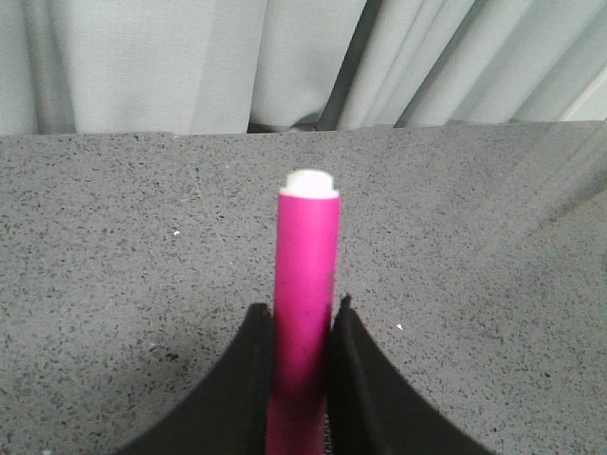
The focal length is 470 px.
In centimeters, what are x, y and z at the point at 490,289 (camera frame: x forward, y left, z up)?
(35.7, -14.2, -6.1)

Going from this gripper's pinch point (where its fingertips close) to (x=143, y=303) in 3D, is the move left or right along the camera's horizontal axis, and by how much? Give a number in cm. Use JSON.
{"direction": "left", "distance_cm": 8.4}

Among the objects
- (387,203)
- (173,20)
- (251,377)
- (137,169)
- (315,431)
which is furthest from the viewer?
(387,203)

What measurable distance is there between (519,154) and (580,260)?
0.148 m

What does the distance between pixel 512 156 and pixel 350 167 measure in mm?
230

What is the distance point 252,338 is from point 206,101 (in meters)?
0.260

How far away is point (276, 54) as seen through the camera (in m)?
0.377

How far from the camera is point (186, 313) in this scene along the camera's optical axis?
0.830ft

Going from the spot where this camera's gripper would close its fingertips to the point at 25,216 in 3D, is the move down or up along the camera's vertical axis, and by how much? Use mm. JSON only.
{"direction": "up", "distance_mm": 29}

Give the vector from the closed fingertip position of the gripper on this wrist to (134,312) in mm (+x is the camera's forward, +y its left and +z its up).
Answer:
(127, 87, -21)

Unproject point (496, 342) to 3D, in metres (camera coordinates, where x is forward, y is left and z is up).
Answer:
(0.322, -0.131, -0.092)

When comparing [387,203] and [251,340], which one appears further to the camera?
[387,203]

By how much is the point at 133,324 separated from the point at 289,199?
0.173 m

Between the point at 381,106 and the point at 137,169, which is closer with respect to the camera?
the point at 137,169

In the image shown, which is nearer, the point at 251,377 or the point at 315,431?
the point at 251,377

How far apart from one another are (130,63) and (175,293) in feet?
0.481

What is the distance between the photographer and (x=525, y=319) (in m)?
0.348

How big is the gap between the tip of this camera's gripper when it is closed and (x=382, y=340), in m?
0.186

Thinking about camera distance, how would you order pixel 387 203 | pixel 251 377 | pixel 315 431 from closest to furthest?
pixel 251 377 < pixel 315 431 < pixel 387 203

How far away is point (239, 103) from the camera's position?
34.4 cm

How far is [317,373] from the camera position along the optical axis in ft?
0.347

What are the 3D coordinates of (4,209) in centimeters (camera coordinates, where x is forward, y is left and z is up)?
(25.6, 16.2, 0.0)

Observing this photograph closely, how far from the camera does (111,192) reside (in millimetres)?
288

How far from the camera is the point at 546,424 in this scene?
0.955ft

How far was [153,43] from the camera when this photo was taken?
0.935 feet

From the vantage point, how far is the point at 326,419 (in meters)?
0.117

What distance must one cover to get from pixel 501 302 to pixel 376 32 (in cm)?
23.7
